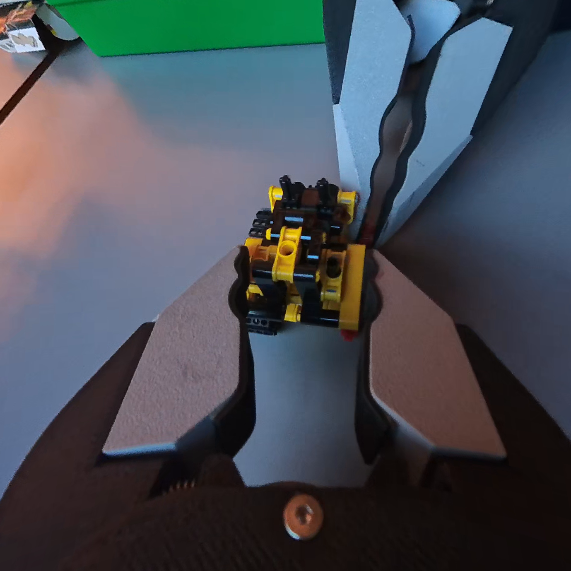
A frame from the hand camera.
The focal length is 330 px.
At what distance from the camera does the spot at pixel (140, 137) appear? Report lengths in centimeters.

28.8 centimeters from the camera.

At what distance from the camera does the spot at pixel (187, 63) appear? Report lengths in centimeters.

32.0 centimeters from the camera.

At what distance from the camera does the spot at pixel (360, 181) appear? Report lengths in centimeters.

15.3 centimeters from the camera.

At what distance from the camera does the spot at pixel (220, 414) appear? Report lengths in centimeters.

6.9 centimeters from the camera.

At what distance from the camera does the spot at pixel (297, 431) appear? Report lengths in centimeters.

15.4 centimeters from the camera.

